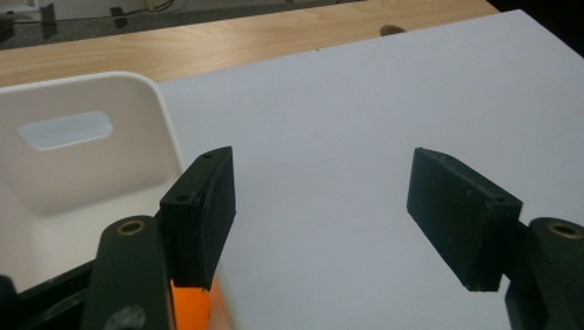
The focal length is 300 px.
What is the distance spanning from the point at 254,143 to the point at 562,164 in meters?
0.324

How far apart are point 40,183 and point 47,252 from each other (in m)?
0.044

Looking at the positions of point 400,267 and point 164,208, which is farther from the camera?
point 400,267

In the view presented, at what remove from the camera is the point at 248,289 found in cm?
19.9

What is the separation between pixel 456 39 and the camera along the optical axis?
0.404 meters

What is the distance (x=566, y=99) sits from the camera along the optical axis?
0.375 meters

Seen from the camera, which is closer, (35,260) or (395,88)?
(35,260)

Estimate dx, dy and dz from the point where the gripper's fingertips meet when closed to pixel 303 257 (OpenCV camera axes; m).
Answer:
(-0.001, 0.065, 0.104)

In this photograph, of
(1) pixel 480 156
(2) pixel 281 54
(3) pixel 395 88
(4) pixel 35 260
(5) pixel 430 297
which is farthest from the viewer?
(2) pixel 281 54

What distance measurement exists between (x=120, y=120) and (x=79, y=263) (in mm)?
95

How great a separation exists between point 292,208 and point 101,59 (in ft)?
0.826

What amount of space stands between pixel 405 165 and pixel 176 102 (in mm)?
216

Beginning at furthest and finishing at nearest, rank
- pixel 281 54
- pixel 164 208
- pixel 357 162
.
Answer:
pixel 281 54 > pixel 357 162 > pixel 164 208

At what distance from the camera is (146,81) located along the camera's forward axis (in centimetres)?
14.9

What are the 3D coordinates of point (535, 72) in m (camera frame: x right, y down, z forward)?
(0.323, -0.124, 0.394)

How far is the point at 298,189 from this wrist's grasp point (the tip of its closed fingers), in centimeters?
13.3

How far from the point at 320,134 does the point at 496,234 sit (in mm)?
213

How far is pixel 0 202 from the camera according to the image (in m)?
0.162

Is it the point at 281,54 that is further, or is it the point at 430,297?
the point at 281,54

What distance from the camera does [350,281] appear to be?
21.2 cm

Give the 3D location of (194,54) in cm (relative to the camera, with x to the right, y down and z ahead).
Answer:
(-10.8, -12.3, 33.1)

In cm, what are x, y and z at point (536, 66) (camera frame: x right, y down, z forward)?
(33.2, -13.4, 40.2)

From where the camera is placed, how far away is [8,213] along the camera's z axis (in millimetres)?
167

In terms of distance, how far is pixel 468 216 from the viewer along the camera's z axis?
0.074 metres

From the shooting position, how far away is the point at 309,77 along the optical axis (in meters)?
0.312

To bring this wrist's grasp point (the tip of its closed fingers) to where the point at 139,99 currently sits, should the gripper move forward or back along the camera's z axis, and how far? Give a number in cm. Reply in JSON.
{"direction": "forward", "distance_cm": 4.8}

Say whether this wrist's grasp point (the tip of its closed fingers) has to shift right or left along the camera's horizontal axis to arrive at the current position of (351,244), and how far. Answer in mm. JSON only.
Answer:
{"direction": "right", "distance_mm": 36}
